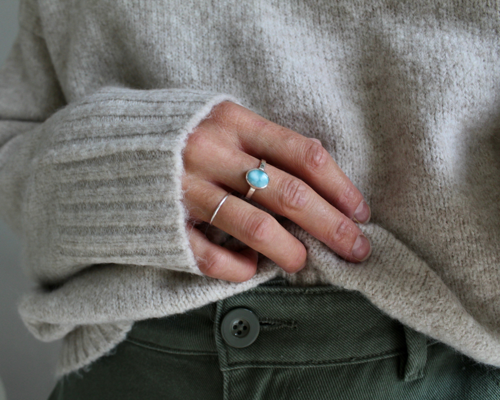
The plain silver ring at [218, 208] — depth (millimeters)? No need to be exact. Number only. 269
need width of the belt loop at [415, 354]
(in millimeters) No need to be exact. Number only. 10
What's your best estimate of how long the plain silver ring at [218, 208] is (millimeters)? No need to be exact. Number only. 20
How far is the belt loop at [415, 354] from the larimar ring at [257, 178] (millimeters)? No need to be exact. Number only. 124
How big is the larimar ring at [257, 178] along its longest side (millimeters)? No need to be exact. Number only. 22
